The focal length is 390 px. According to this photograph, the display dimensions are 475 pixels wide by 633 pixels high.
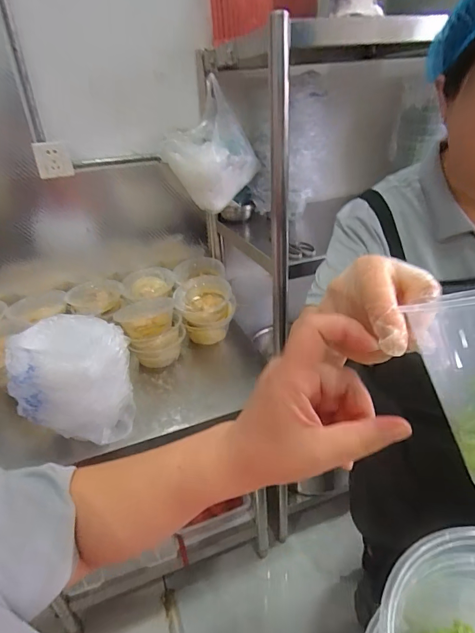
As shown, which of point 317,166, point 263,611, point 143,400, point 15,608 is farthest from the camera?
point 263,611

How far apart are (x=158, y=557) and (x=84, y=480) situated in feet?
3.386

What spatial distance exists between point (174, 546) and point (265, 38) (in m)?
1.340

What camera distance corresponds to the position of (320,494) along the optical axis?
1392mm

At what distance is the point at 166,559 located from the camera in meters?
1.188

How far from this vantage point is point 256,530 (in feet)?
4.305

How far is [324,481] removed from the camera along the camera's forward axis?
1.395 metres

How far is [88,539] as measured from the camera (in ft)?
1.091

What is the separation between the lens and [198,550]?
1248 millimetres

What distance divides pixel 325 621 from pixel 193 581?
46.5 centimetres

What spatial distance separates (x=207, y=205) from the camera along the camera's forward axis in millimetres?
1130

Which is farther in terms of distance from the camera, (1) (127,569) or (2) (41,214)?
(2) (41,214)

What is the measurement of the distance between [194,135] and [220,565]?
143.7 centimetres

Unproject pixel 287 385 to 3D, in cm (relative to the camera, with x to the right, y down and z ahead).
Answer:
(3.2, 4.4, 25.2)

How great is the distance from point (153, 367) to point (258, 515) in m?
0.662

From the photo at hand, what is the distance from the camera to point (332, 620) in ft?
4.005

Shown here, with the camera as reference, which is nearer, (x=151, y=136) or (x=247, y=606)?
(x=151, y=136)

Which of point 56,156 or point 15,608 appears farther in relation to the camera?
point 56,156

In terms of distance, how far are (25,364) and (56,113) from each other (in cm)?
85.5

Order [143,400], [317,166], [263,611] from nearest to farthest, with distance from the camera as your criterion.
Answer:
[143,400], [317,166], [263,611]

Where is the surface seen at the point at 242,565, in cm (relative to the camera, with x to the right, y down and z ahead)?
(1.8, 90.3, 139.7)

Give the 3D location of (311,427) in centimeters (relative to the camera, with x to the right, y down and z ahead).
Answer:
(4.8, 7.2, 25.3)

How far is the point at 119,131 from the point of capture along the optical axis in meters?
1.132
